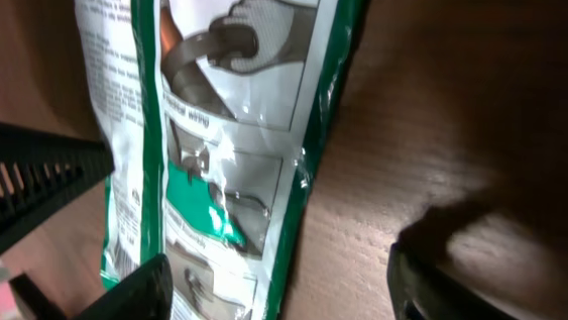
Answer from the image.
Can you tell me whether the surface at (332, 284) or the surface at (466, 277) is closer to the camera?
The surface at (466, 277)
